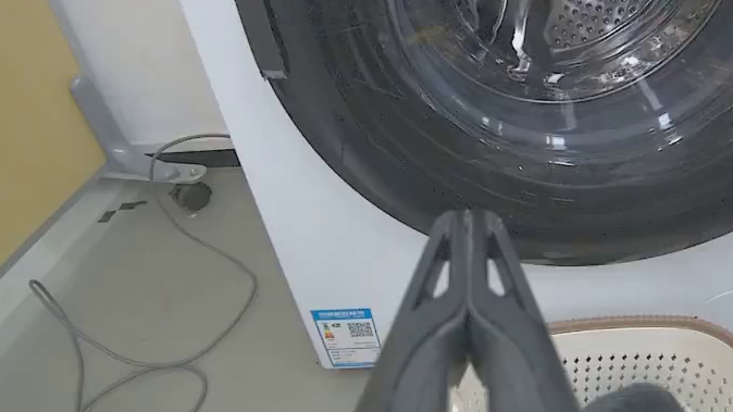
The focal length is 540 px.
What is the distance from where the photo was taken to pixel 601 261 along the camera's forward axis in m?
0.46

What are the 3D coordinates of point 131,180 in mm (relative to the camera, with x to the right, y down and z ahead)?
(-478, -52, 1209)

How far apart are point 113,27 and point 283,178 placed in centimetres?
71.5

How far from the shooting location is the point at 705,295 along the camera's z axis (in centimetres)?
51.4

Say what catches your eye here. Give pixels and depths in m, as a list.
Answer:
- washing machine (332, 251): 0.557 m

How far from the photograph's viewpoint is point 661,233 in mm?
423

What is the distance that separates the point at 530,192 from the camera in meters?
0.44

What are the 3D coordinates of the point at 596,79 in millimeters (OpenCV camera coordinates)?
(201, -113, 441)

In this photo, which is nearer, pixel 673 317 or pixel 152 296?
pixel 673 317

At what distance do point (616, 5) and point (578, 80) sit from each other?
70 millimetres

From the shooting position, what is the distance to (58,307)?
0.96 m

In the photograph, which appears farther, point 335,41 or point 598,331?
point 598,331

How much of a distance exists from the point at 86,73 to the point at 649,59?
3.322ft

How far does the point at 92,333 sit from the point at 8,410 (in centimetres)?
13.9

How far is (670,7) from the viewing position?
0.40 m

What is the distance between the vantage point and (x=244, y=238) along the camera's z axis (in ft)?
3.30

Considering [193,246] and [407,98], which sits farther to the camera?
[193,246]

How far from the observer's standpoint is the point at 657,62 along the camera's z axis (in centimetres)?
41.8
